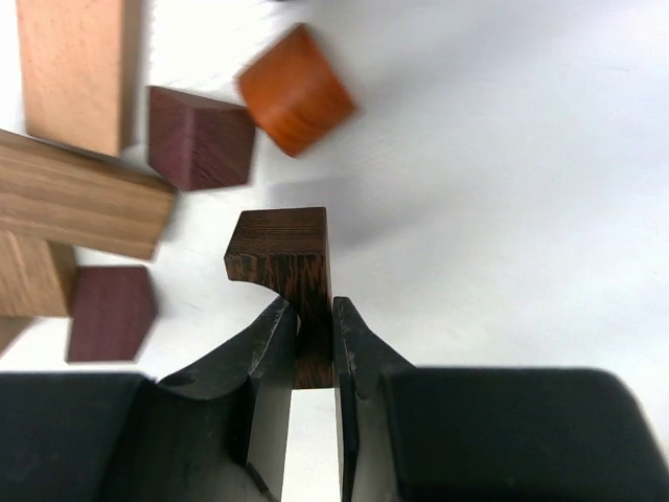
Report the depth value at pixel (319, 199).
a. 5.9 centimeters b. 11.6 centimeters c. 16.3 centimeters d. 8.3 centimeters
c
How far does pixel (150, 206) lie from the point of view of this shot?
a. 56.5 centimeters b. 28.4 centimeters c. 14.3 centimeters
c
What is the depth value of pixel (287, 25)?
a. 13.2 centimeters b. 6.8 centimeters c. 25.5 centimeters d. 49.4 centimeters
a
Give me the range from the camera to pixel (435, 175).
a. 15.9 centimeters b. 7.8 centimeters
a
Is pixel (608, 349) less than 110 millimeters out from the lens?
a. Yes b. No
b
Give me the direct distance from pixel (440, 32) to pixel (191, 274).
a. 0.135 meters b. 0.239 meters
a
